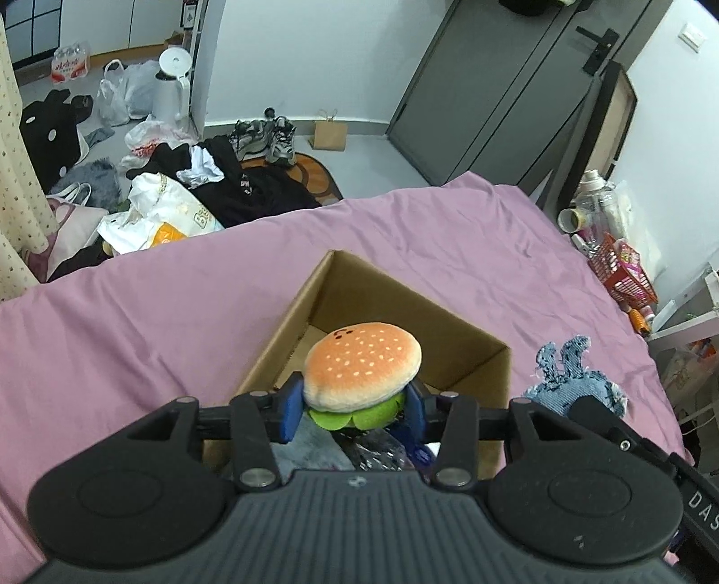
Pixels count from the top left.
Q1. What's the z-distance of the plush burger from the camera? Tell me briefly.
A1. The depth is 12.3 cm.

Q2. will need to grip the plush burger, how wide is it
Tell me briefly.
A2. Something like 4.5 cm.

